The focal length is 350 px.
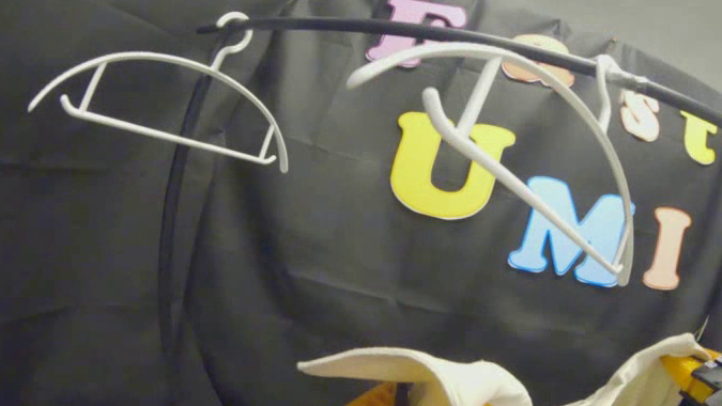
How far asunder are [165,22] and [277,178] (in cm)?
60.0

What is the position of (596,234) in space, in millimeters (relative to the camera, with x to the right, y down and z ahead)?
(645, 101, 780)

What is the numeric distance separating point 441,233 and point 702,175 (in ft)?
2.85

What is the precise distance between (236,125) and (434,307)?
82.7cm

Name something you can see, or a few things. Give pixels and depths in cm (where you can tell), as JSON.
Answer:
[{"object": "bare white hanger", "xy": [526, 139]}, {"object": "black rail", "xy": [393, 27], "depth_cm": 29.4}, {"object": "cream garment", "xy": [467, 385]}]

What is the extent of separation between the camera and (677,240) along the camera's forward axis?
0.65m

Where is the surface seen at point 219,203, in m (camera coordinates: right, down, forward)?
(-0.416, 0.001, 0.942)

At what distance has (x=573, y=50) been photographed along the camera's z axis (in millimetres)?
940

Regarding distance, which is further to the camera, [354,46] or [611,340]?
[354,46]

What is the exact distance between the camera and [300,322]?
34.53 inches

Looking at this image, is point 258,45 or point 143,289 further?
point 258,45

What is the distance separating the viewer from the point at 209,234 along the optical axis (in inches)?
36.84

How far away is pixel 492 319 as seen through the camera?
80.4 centimetres

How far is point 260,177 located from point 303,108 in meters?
0.27

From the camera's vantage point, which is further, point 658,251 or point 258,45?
point 258,45

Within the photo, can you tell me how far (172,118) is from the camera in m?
0.80

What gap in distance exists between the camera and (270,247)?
911mm

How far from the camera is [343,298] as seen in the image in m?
0.87
